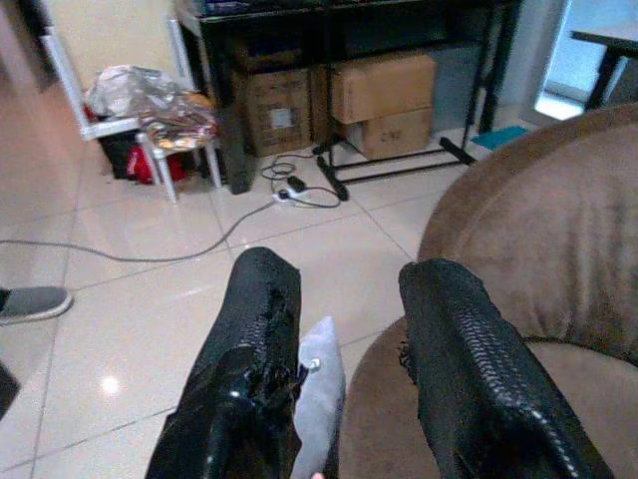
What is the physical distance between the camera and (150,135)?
1571 mm

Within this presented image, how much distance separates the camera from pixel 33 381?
1.084 m

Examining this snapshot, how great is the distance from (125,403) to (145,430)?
0.101 m

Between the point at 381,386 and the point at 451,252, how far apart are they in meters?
0.217

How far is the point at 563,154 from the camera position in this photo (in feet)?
1.802

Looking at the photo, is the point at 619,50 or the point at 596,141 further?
the point at 619,50

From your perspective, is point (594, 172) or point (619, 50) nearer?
point (594, 172)

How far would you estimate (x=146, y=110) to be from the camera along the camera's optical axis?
1.569m

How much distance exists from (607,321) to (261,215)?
1.238 meters

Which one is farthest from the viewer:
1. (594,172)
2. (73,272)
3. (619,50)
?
(73,272)

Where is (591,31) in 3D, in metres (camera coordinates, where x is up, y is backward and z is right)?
(0.421, -0.838, 0.554)

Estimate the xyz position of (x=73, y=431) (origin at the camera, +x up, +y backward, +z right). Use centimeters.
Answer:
(-46.3, -96.8, -59.1)

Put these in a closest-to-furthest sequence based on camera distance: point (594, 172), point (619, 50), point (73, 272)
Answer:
point (594, 172) < point (619, 50) < point (73, 272)

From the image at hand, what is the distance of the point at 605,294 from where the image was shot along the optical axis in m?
0.571

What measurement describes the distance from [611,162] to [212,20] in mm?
1294

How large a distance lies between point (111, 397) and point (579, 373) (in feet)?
3.373

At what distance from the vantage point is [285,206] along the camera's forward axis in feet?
5.453

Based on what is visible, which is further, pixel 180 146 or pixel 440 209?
pixel 180 146

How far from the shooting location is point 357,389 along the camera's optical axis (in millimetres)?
602

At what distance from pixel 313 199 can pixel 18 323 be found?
1.084 metres

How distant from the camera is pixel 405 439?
510 mm

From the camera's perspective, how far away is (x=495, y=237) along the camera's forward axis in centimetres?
55.8

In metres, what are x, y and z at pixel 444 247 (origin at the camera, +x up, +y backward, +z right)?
(-0.016, -0.587, 0.177)
